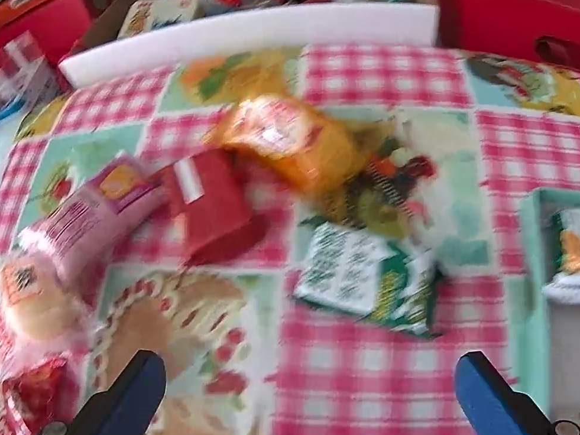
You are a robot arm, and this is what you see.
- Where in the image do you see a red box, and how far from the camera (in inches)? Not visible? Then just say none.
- 209,213, 7.7 inches
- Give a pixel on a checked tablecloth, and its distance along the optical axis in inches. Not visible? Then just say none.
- 369,409, 6.6 inches
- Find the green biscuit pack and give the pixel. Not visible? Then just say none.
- 366,281
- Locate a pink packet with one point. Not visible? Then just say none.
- 91,219
